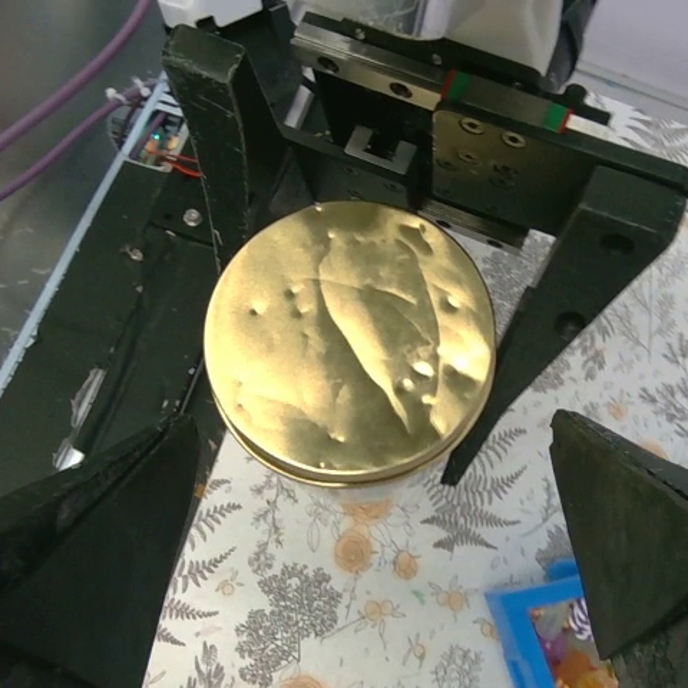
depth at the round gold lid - 0.173 metres
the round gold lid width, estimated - 0.080 metres
